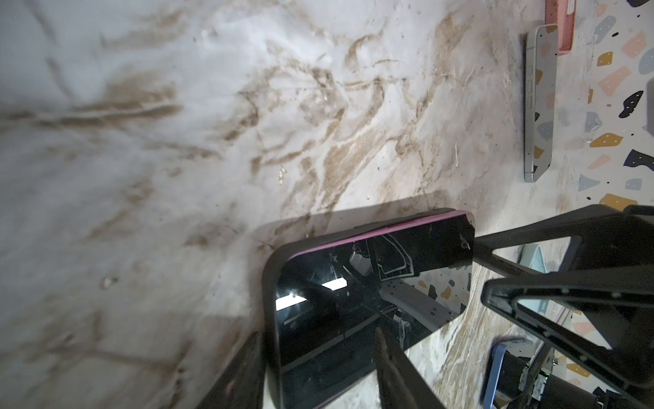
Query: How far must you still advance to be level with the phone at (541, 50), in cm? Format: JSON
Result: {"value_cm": 20.9}
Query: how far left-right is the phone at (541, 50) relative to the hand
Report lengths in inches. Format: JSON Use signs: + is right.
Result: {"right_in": 8.7}
